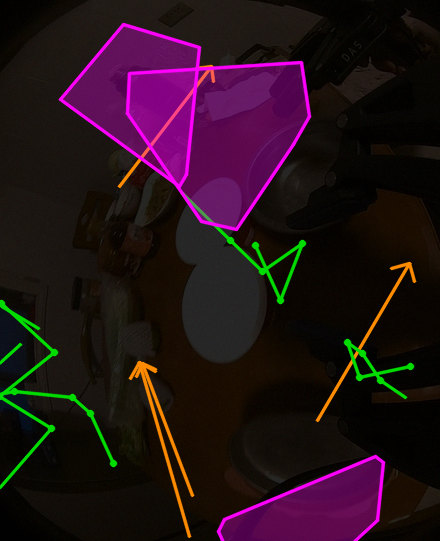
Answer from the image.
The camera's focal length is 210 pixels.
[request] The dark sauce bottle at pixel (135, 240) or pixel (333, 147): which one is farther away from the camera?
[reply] the dark sauce bottle at pixel (135, 240)
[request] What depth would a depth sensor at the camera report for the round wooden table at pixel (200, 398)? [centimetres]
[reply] ~25.2cm
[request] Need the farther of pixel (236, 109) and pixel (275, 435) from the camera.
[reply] pixel (236, 109)
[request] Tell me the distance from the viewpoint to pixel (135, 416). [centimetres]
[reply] ~29.9cm
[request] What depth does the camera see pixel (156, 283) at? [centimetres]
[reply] ~38.1cm
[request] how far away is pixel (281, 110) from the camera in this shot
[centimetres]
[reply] ~13.7cm
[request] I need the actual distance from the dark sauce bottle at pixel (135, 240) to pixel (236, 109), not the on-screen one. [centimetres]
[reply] ~32.6cm
